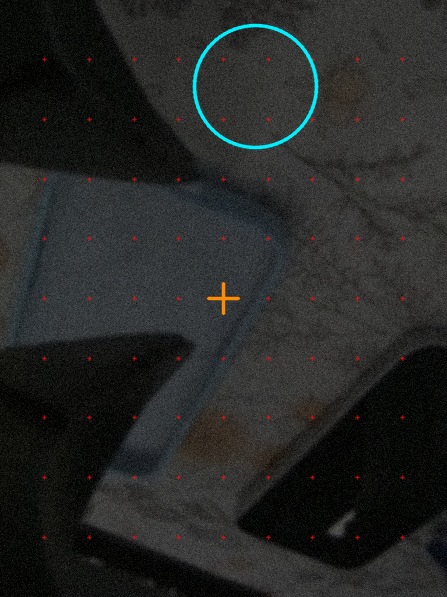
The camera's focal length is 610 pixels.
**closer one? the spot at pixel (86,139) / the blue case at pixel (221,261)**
the spot at pixel (86,139)

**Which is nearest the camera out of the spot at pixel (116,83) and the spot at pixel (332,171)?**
the spot at pixel (116,83)

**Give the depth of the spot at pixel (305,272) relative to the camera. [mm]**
200 mm

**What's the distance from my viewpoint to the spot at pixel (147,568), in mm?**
369 mm

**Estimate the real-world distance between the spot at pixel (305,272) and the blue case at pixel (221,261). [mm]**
28 mm

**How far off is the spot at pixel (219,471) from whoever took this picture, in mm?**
281 mm

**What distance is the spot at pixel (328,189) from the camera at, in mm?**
178 mm

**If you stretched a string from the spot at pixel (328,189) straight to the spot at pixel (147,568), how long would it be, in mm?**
280 mm

